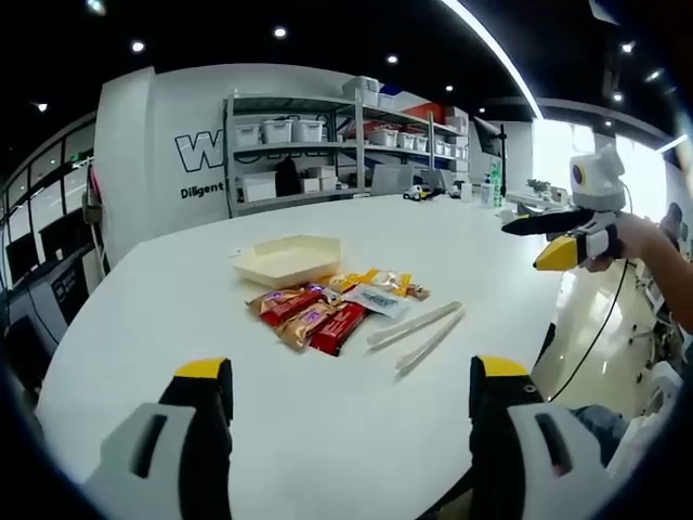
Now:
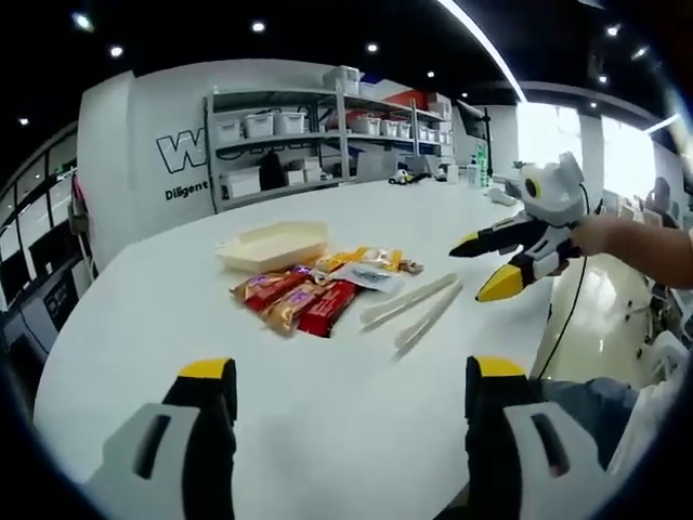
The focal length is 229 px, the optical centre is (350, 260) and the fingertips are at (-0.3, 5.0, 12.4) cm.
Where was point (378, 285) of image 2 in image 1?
[386, 309]
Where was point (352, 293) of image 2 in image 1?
[361, 315]
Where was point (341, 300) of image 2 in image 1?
[351, 322]
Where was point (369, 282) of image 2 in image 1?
[378, 305]
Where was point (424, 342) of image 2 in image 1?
[424, 365]
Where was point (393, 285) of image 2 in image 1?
[399, 310]
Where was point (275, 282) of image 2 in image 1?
[290, 298]
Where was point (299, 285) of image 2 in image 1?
[312, 304]
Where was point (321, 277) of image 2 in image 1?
[333, 297]
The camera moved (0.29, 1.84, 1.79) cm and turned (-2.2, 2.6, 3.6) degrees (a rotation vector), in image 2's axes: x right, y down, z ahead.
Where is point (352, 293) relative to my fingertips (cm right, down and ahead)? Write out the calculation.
Match in image 1: (361, 315)
Lens distortion: too large to triangulate
Depth by eye ~ 25.2 cm
Right of the camera = (x - centre x) * depth / focal length = (352 - 350) * 25.2 / 229 = 0.2 cm
Down from the camera = (y - centre y) * depth / focal length = (293 - 260) * 25.2 / 229 = 3.6 cm
Offset = (right, down, depth) - fingertips = (0.2, 3.6, 25.2) - (-0.3, 5.0, 12.4) = (0.5, -1.4, 12.8) cm
If I closed now, would that point be between the fingertips? no
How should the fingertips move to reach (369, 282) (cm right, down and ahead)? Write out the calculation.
Match in image 1: (378, 305)
Lens distortion: too large to triangulate
Depth by eye ~ 26.5 cm
Right of the camera = (x - centre x) * depth / focal length = (369 - 350) * 26.5 / 229 = 2.2 cm
Down from the camera = (y - centre y) * depth / focal length = (282 - 260) * 26.5 / 229 = 2.5 cm
Offset = (right, down, depth) - fingertips = (2.2, 2.5, 26.5) - (-0.3, 5.0, 12.4) = (2.5, -2.5, 14.1) cm
If I closed now, would that point be between the fingertips? no
